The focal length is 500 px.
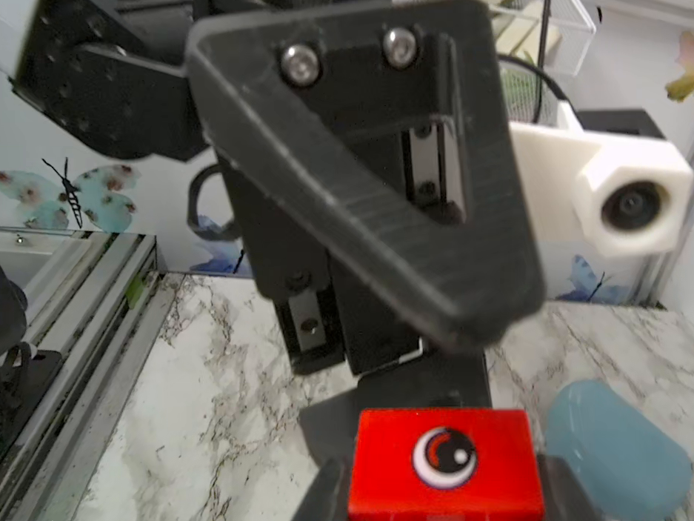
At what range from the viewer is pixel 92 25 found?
0.583ft

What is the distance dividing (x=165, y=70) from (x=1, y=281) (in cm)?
27.5

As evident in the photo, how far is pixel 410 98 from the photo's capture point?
3.58 inches

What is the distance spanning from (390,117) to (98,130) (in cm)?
13.5

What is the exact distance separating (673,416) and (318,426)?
54.0 centimetres

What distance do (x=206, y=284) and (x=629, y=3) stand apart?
595 mm

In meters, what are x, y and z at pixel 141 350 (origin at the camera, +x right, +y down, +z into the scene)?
(-0.197, 0.079, 0.548)

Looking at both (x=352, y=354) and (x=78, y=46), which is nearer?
(x=352, y=354)

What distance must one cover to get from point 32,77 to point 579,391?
0.522m

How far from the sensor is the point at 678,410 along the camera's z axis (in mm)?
532

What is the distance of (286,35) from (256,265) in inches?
2.35

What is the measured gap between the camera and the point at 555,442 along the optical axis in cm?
47.2

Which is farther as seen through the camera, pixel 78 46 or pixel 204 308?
pixel 204 308

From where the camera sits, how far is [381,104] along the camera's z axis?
9.0cm

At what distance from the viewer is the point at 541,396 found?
53.6cm

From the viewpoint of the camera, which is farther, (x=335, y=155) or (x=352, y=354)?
(x=352, y=354)

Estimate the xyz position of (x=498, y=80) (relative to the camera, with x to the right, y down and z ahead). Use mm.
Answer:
(28, -30, 84)

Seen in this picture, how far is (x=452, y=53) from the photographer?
0.086 meters

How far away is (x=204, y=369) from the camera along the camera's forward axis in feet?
1.753

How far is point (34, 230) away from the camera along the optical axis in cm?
68.4

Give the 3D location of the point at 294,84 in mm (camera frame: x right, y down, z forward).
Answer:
(-8, -28, 86)

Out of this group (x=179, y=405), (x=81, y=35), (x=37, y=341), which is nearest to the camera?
(x=81, y=35)

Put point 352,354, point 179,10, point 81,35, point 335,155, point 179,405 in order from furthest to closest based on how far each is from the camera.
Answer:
point 179,405
point 179,10
point 81,35
point 352,354
point 335,155
